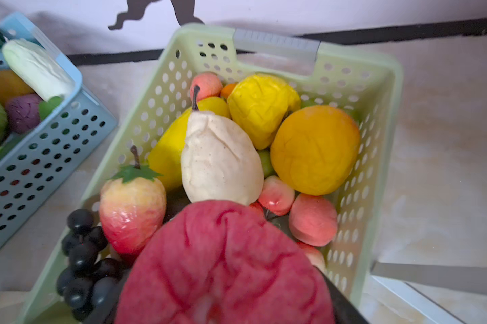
**Question:** In this photo, which way must the yellow fruit near x=314, y=147 travel vertically to reach the red fruit near x=224, y=296: up or down?
**Answer:** down

**Question:** When the yellow fruit near x=314, y=147 is moved to the green basket near x=353, y=81, is the motion up or down in the image?
**Answer:** up

**Question:** Which way along the image's horizontal axis does the red fruit near x=224, y=296 need to go to meet the yellow fruit near x=314, y=147? Reply with left or right.
**Answer:** right

